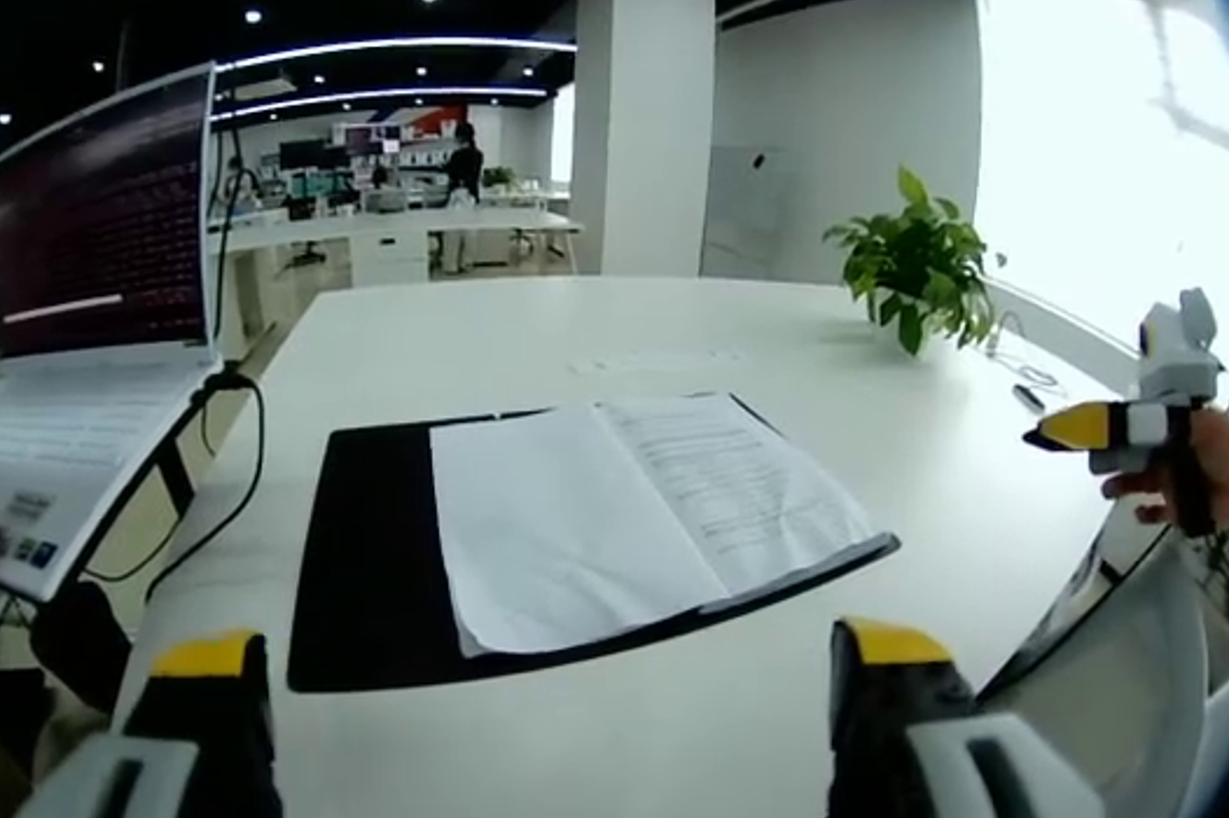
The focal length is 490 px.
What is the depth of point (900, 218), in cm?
76.6
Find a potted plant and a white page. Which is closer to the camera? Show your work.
Potted plant: at (914, 260), depth ≈ 74.2 cm
White page: at (561, 545), depth ≈ 36.0 cm
Depths: 36.0 < 74.2
Answer: white page
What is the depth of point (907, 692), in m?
0.064
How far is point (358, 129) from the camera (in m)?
4.176
